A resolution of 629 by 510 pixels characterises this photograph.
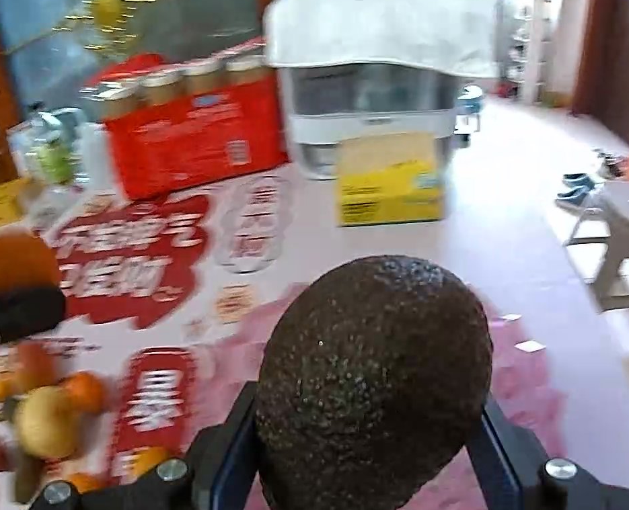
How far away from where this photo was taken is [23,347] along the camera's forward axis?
1.209 feet

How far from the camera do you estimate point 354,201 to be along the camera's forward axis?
508mm

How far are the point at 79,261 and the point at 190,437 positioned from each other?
366 millimetres

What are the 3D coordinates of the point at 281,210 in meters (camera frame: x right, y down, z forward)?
(-0.048, -0.064, 0.587)

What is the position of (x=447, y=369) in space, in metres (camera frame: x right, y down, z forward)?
(0.027, 0.024, 0.079)

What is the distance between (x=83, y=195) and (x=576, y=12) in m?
3.243

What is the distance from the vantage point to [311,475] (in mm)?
83

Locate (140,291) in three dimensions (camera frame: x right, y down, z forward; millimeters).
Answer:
(-225, 44, 494)

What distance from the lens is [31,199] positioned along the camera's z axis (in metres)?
0.642

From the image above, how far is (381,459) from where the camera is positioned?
0.258ft

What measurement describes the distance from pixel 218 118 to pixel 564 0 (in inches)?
120.50

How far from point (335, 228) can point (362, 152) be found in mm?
107

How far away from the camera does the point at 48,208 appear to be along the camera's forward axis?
26.09 inches

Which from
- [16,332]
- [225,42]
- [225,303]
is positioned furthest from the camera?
[225,42]

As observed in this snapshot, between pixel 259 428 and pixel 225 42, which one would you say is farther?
pixel 225 42

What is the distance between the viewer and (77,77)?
70.4 cm

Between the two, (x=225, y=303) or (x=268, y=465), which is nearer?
(x=268, y=465)

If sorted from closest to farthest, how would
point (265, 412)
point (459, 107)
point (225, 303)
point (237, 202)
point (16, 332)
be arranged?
point (265, 412) → point (16, 332) → point (225, 303) → point (459, 107) → point (237, 202)

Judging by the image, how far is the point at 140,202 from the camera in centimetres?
65.8

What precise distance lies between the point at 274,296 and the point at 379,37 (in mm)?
342

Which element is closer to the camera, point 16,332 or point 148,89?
point 16,332

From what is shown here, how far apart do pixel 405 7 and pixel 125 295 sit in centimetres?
51.4

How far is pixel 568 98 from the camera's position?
263.9cm
